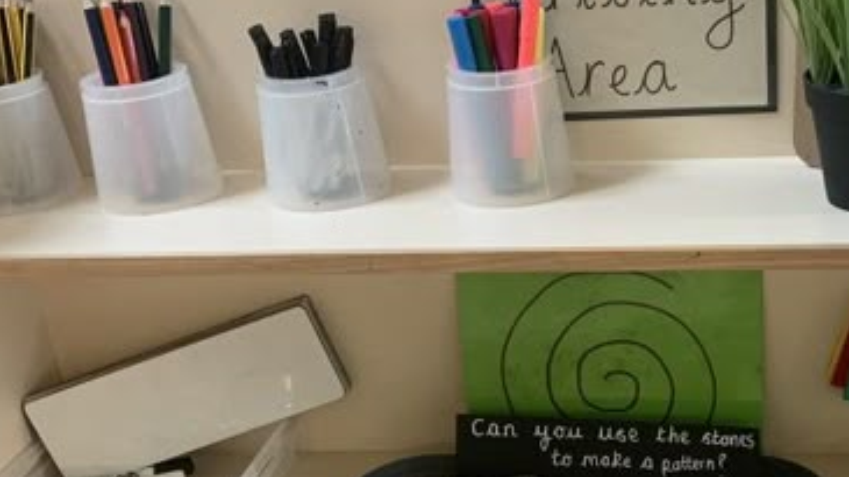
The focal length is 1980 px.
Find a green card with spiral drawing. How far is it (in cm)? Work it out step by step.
Pixel: (615, 345)
Edge pixels: (461, 340), (761, 350)
Span in pixels = sqrt((761 - 461)^2 + (350 - 340)^2) = 300 px
Real span: about 28.3 cm
Depth = focal length * real span / span in pixels = 1980 * 28.3 / 300 = 186.8 cm
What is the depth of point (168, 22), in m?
1.70
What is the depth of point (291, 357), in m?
1.88
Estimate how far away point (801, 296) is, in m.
1.82
